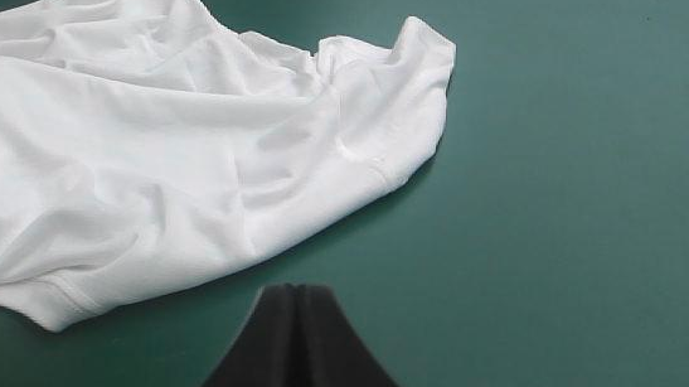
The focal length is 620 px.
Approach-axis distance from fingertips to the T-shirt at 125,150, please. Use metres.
0.290
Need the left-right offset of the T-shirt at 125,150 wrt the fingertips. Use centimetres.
left by 10.9
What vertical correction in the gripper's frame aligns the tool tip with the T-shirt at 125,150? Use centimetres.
down by 6.4
